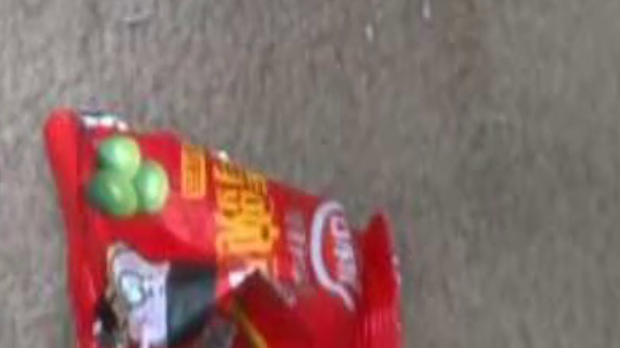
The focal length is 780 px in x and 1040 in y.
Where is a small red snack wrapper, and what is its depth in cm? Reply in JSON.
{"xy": [201, 258], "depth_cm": 14.2}
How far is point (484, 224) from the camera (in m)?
0.17
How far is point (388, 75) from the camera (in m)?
0.17
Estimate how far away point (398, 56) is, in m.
0.17
